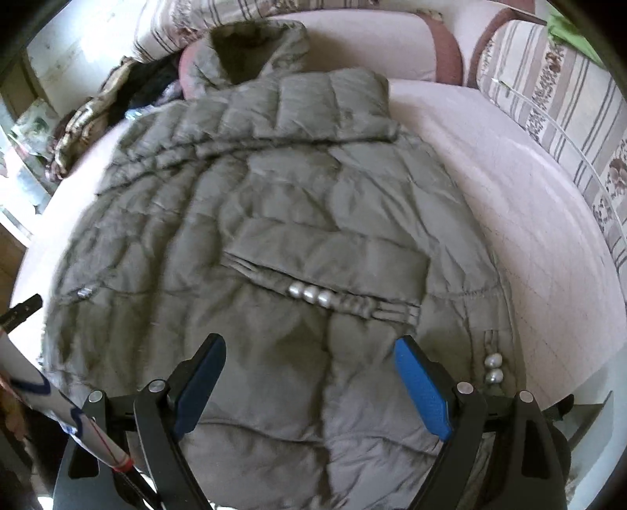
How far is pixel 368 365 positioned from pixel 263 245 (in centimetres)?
10.2

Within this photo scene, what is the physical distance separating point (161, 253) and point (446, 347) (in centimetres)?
22.6

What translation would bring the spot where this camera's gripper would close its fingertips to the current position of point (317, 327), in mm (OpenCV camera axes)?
(3, -4, 10)

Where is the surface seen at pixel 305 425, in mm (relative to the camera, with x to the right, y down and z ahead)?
(-2, 86, 115)

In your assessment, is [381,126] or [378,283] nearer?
[378,283]

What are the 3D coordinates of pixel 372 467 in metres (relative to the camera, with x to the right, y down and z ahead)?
(0.034, 0.107, 0.097)

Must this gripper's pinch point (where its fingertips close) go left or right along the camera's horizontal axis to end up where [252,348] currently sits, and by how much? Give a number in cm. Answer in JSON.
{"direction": "left", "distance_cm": 3.3}

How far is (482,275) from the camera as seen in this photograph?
124 mm

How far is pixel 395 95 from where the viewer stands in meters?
0.37

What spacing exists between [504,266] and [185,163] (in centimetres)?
38.4

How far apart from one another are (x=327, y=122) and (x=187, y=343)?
0.25 m

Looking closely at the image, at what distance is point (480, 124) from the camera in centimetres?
30.3

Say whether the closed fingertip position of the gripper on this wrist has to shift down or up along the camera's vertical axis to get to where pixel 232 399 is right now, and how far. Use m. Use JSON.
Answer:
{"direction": "down", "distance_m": 0.035}

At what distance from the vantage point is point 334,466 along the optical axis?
0.10m

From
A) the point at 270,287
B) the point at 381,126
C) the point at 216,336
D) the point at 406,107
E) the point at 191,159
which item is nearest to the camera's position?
the point at 216,336

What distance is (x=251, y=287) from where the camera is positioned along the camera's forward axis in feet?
0.49

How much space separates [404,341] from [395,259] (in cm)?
6.2

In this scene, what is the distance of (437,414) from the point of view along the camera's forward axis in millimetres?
61

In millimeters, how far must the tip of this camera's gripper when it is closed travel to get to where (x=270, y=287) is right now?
41

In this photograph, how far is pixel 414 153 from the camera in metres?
0.20

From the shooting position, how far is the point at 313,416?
11.7 cm

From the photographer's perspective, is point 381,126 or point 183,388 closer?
point 183,388

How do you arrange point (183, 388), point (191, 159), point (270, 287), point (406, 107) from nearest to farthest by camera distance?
point (183, 388) < point (270, 287) < point (191, 159) < point (406, 107)

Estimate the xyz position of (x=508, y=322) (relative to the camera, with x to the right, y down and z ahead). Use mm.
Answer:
(121, 31, 107)

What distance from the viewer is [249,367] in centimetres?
12.3

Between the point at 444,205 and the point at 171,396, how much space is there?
19.5 centimetres
